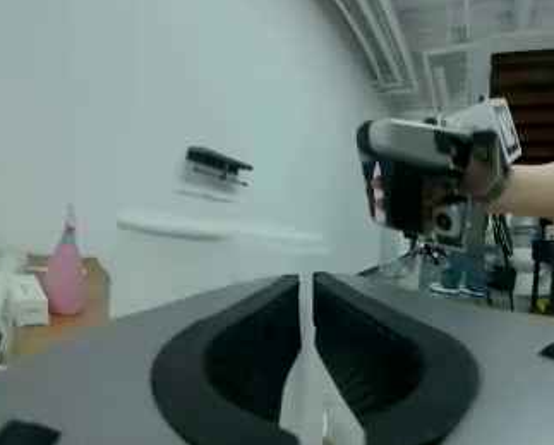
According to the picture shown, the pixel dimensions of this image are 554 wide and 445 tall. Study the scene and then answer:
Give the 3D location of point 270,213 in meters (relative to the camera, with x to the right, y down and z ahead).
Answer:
(-0.033, -0.038, 1.214)

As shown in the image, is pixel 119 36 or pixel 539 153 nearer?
pixel 119 36

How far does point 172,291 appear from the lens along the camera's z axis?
2.875 ft

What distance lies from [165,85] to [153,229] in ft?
1.497

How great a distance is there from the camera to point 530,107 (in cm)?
172.9

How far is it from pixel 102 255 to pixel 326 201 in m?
1.264

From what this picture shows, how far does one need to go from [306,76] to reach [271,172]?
628 millimetres

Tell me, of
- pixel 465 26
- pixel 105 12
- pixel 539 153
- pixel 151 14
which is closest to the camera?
pixel 105 12

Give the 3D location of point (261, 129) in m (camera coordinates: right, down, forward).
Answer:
(-0.075, -0.406, 1.095)

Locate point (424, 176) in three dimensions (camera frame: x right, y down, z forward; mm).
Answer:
(119, -34, 187)

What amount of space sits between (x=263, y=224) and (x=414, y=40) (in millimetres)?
2049

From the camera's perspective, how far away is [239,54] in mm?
916

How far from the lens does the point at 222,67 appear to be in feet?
2.859

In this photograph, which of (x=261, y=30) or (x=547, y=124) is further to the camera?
(x=547, y=124)

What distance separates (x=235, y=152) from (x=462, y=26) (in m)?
2.143

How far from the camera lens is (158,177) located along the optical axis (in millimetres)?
779

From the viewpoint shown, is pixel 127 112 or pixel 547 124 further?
pixel 547 124

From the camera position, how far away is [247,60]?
3.145 ft

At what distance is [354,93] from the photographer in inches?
70.99

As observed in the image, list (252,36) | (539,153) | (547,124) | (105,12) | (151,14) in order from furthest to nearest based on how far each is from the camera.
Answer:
1. (539,153)
2. (547,124)
3. (252,36)
4. (151,14)
5. (105,12)

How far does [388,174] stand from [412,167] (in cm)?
2.1

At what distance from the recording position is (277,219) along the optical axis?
4.140 feet

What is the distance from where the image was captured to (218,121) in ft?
2.986
